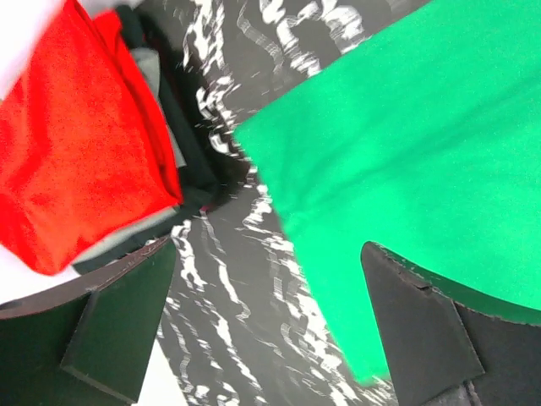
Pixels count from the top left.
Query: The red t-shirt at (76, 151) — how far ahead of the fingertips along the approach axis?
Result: 6.5 inches
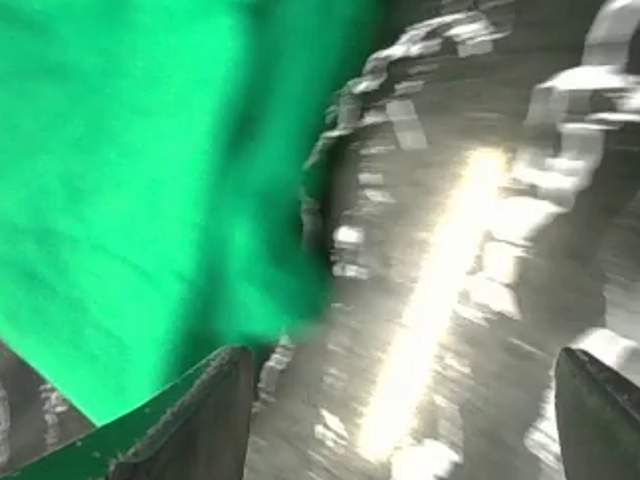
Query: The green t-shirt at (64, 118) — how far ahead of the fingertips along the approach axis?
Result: 5.9 inches
